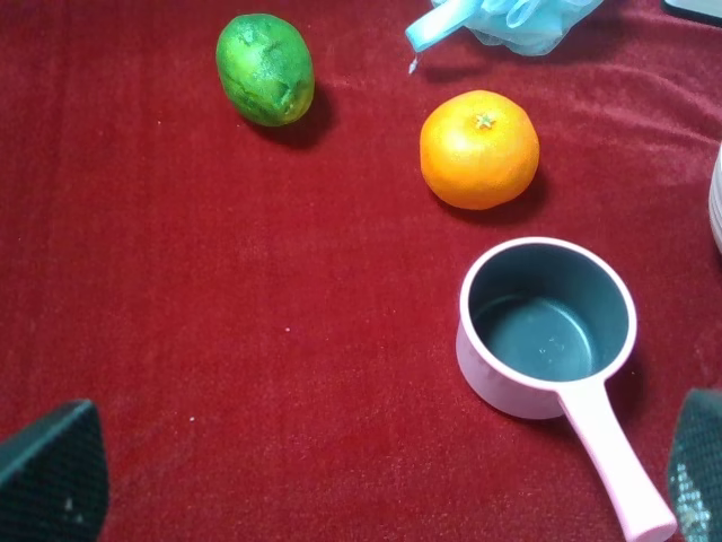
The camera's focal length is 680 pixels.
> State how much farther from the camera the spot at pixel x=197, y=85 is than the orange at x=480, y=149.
Looks like 0.099 m.
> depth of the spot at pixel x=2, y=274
It's 0.420 m away.
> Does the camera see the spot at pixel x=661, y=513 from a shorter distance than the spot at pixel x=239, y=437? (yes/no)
Yes.
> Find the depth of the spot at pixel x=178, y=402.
0.377 m from the camera.
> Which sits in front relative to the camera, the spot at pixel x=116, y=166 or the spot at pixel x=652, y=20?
That would be the spot at pixel x=116, y=166.
